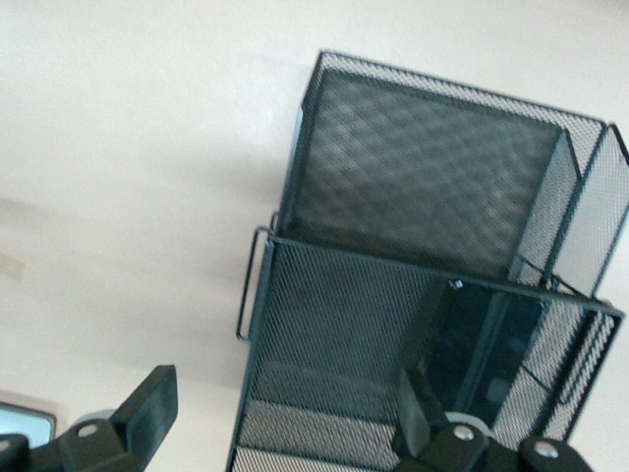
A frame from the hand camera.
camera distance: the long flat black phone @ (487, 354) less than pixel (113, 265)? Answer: yes
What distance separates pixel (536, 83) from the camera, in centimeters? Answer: 36.9cm
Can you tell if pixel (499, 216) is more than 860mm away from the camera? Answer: no
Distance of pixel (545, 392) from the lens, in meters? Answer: 0.313m
